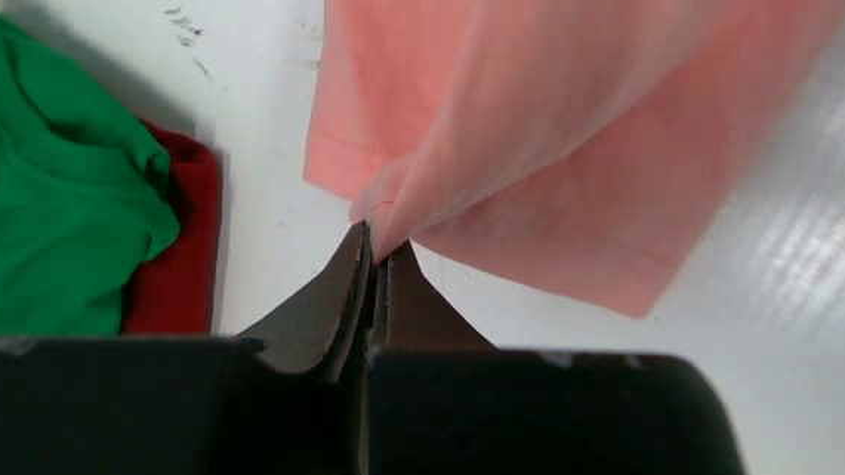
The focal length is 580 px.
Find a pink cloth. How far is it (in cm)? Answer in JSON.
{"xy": [585, 3], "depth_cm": 17.4}
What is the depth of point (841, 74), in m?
0.174
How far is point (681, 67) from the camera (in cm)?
18.5
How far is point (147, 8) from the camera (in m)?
0.302
